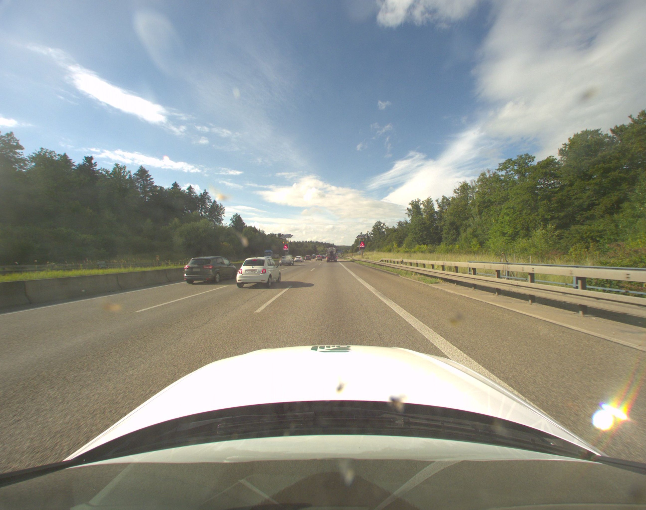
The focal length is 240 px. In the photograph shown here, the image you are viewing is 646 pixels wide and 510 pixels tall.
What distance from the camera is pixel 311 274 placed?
21.2 meters

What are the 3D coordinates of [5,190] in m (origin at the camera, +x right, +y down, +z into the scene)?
(-72.71, -14.00, 54.66)

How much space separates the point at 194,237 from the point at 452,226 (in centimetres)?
7406

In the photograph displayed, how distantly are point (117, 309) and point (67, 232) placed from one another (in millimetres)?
57752

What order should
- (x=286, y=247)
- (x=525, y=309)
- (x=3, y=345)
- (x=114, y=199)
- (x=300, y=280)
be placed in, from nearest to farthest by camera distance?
(x=3, y=345), (x=525, y=309), (x=300, y=280), (x=286, y=247), (x=114, y=199)

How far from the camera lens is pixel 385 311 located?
647cm

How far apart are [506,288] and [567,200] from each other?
159 ft

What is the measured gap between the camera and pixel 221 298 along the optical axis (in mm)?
9195

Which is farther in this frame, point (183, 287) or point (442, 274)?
point (183, 287)

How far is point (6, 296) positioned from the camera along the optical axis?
305 inches

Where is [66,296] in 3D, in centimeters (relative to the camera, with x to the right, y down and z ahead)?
(-1015, 164, 939)

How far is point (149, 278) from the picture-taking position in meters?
13.9

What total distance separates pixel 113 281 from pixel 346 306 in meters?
11.7

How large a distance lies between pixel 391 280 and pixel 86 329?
13.4 meters

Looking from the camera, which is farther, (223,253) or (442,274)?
(223,253)

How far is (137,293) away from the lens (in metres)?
11.2

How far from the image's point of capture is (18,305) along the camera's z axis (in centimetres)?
793

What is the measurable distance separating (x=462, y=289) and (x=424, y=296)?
2.26 metres

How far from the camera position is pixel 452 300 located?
7981 mm

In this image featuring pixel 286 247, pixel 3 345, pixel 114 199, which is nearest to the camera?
pixel 3 345

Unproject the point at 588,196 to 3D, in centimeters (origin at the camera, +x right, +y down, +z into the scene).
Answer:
(4368, -945, 4054)

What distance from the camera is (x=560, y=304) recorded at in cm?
647

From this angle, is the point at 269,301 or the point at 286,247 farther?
the point at 286,247
